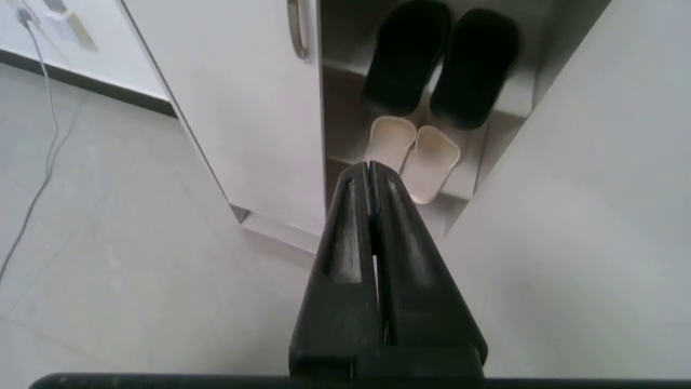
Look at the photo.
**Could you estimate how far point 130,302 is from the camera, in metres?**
0.979

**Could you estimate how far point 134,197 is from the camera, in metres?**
1.119

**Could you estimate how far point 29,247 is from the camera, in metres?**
1.058

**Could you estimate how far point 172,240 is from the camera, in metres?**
1.042

